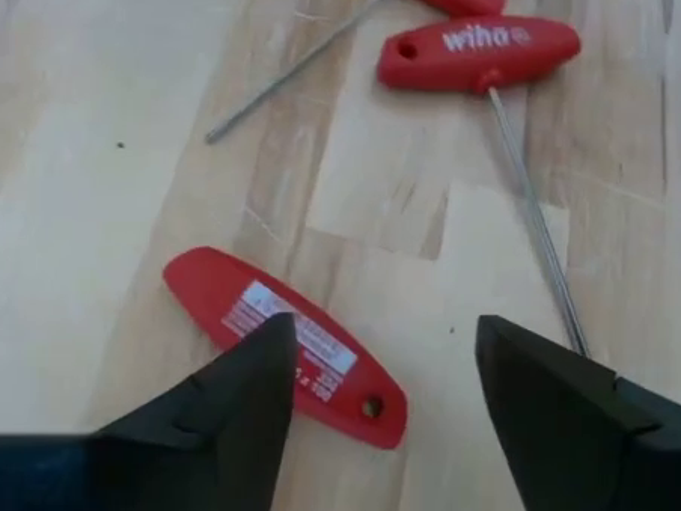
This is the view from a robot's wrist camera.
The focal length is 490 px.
**Can you tell how far the red-handled key at [341, 385] is from the camera?**
12.6 centimeters.

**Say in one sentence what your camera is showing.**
My dark gripper fingers are over a wooden surface where a few hand tools with red handles and thin metal shafts are lying.

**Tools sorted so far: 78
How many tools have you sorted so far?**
I have sorted 78 tools so far.

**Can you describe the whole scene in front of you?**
I am looking down at a light wooden surface made of joined strips, with red-handled tools lying on it. One handle with a white label is near my left gripper finger, another with a long metal shaft is at the upper right, and a third is partly cut off at the top. My two dark gripper fingers come in from the bottom of the view.

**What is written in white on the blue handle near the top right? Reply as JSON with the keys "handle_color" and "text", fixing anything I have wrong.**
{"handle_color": "red, not blue", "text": "wiha"}

